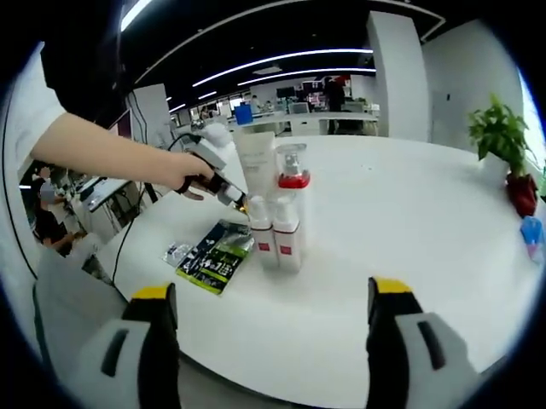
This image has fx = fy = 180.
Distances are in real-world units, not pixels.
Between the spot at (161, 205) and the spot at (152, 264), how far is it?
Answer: 1.0 feet.
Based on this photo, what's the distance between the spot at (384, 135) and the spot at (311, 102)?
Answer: 8.0 feet.
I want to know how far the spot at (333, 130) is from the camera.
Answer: 9.3 feet.
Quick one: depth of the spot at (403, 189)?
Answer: 1.2 feet.
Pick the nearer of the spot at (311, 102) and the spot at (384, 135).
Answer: The spot at (384, 135).
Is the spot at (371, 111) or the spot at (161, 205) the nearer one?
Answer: The spot at (161, 205).
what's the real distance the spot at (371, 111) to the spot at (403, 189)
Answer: 14.8 feet.
